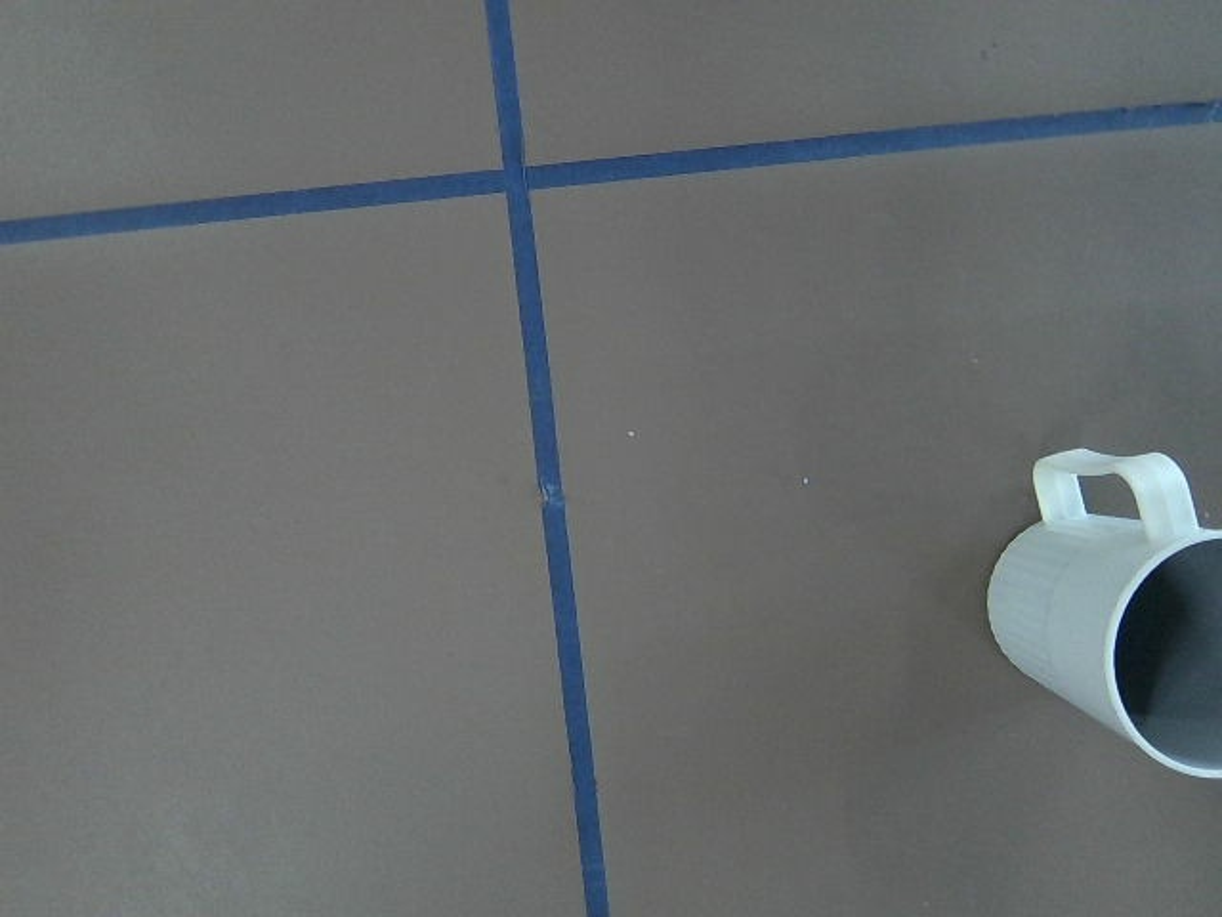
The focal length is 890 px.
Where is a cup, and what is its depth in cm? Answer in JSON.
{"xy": [1104, 602], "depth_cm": 30.1}
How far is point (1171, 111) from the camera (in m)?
0.38
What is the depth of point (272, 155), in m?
0.37
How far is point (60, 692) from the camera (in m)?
0.38
